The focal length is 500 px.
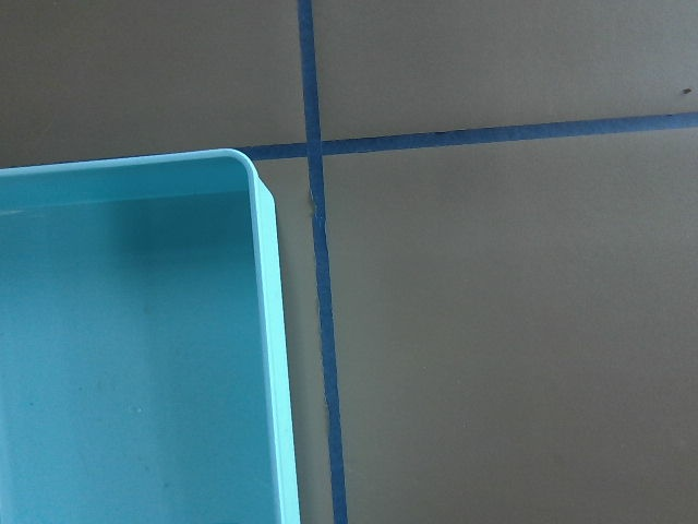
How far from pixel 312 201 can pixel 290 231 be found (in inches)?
1.05

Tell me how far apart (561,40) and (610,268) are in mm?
161

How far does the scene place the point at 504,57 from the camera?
0.348m

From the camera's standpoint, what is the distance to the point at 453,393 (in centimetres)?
36.2

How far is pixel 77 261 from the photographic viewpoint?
36.3 centimetres

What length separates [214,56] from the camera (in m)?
0.354

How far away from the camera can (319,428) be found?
1.203 ft

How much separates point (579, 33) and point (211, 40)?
0.255 meters

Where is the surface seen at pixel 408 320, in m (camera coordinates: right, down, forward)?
(0.041, 0.043, 0.360)

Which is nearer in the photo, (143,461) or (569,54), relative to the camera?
(569,54)

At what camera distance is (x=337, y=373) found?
364mm

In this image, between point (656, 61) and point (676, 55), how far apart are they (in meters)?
0.015

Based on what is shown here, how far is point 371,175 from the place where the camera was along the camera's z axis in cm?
35.5

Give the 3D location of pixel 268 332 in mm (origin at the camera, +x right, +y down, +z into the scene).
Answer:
(-45, 40, 278)

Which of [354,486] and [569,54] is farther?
[354,486]

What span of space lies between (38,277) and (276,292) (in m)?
0.180

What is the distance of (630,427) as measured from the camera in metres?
0.359

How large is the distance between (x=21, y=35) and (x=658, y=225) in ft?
1.539

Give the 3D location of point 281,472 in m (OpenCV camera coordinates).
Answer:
(-0.040, 0.123, 0.293)

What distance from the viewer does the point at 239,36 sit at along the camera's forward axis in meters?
0.353
